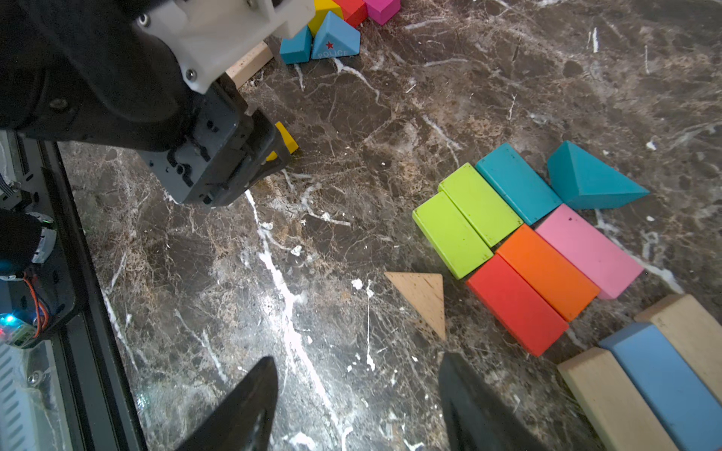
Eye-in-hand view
**What lateral correction lines the TCP up with the bare-wood triangle near (424, 298), in meters? Reply in plain English.**
It's 0.043 m to the right.

**Which is closer, the orange brick near (547, 272) or the pink brick near (588, 250), to the gripper fingertips? Reply in plain English.**
My pick is the orange brick.

**What forward advance puts the fingertips level with the red brick near (516, 304), in meters? Reply in plain English.**
0.070 m.

**the move, not forward, that aims the claw at the teal brick near (517, 181), in meters? Reply in plain English.**
Roughly 0.120 m to the right and 0.028 m up.

**To point my fingers straight at the teal wedge near (586, 180), up or down in my image? Reply in plain English.**
That's a move up.

**How far forward must the end effector still travel before its fingertips draw even with the teal wedge near (586, 180), in meters? Reply in plain English.**
That'd be 0.105 m.

**How far must the jaws travel forward to reach the level of the teal brick near (517, 181), in meters? Reply in plain English.**
Looks like 0.126 m.

